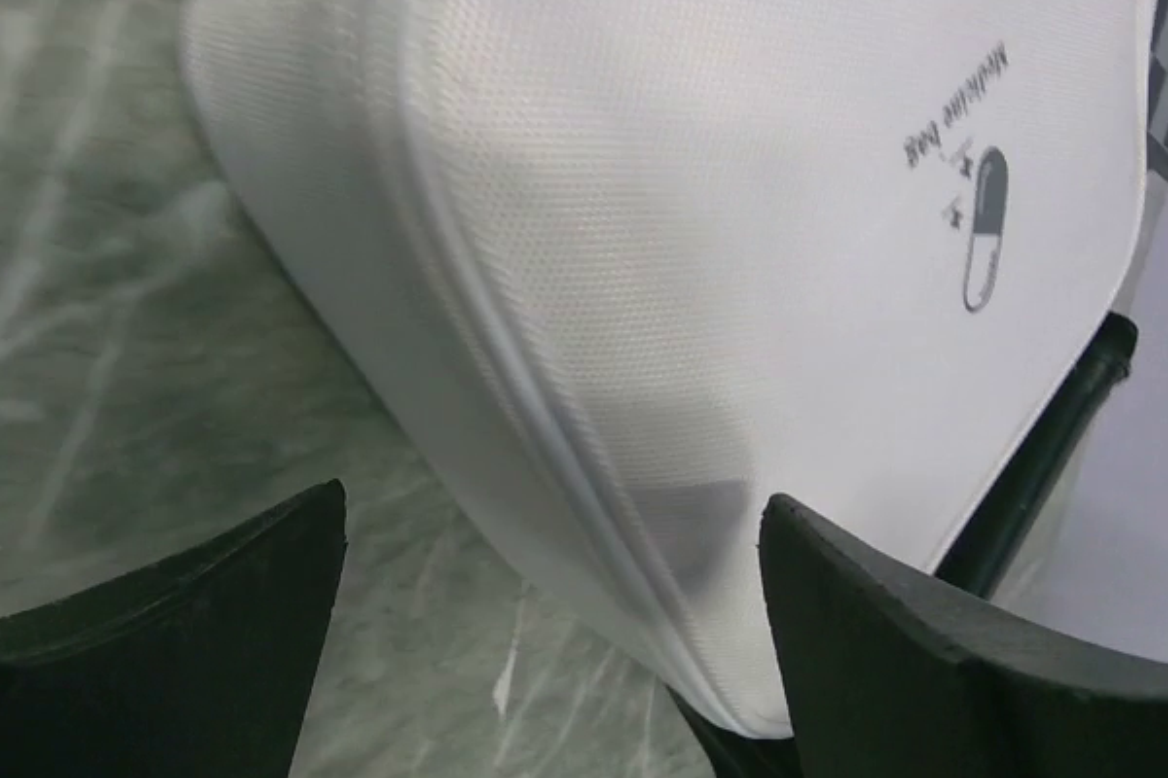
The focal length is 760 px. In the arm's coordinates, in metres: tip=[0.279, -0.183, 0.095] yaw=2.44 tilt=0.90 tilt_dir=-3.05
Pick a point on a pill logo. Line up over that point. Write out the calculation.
Pill logo: pixel (993, 170)
Going straight down, the gripper lands at: (551, 503)
Offset right in the picture: about 0.123 m
Offset up in the picture: about 0.066 m
Picture right, in the arm's axes = (cos(yaw), sin(yaw)) = (cos(2.44), sin(2.44)) = (-0.764, 0.645)
Picture up, in the arm's axes = (-sin(yaw), cos(yaw)) = (-0.645, -0.764)
Move = offset right * picture right + offset up * picture up = 0.123 * (-0.764, 0.645) + 0.066 * (-0.645, -0.764) = (-0.137, 0.029) m
Target = tip + move = (0.279, -0.183) + (-0.137, 0.029) = (0.142, -0.154) m
Length of the move = sqrt((-0.137)^2 + 0.029^2) = 0.140 m
Lined up before the move (within 0.02 m)? 0.140 >= 0.02, so no
